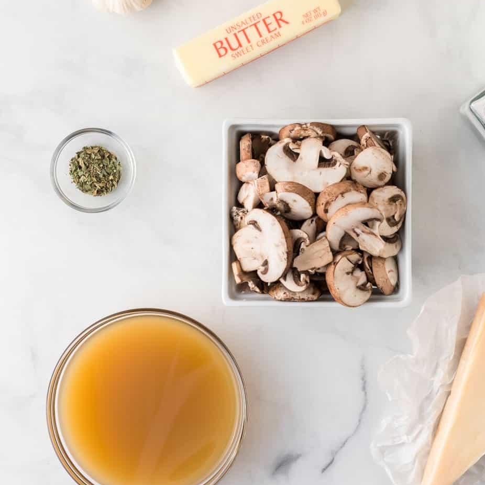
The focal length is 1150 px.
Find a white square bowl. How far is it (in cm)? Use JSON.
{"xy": [343, 130], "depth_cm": 80.2}
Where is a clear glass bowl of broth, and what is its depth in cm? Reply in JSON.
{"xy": [147, 408], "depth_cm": 80.7}
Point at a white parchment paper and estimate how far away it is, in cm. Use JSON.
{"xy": [437, 376], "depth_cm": 84.0}
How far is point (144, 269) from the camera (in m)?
0.852
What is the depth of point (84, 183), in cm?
83.8
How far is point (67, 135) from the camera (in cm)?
85.5
